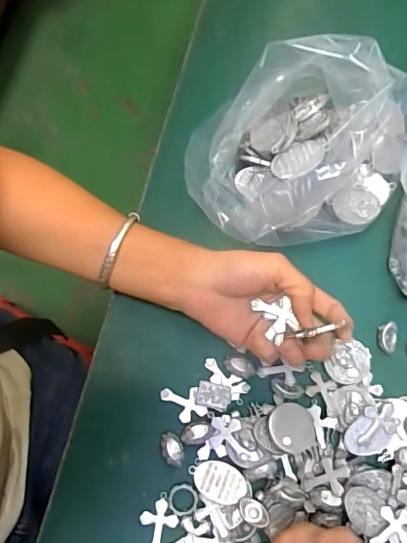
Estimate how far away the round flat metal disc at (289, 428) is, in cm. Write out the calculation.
Endpoints: (292, 402), (292, 455)
Real size ≈ 4.2 cm
Size in the image = 455 - 402 = 53 px
Focal length ≈ 480 px
Depth = focal length × real size / size in the image = 480 × 4.2 / 53 = 38.0 cm
